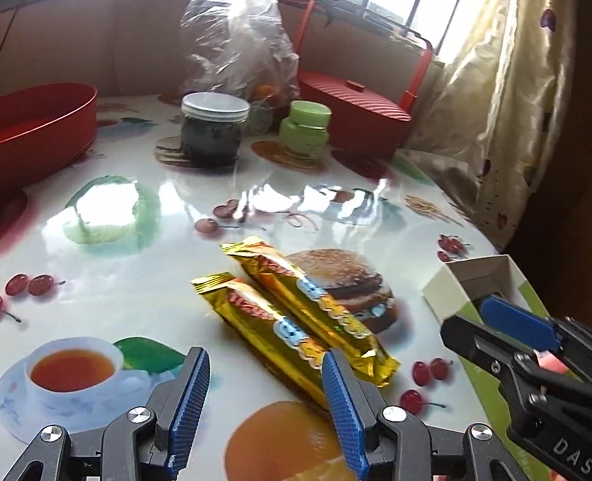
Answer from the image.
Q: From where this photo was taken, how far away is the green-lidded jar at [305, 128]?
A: 0.350 m
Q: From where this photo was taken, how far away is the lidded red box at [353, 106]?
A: 0.400 m
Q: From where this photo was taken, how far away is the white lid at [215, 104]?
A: 0.286 m
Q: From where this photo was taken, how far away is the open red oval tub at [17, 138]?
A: 0.171 m
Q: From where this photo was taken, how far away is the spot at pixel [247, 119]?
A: 0.372 m
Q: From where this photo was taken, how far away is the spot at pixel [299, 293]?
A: 0.183 m
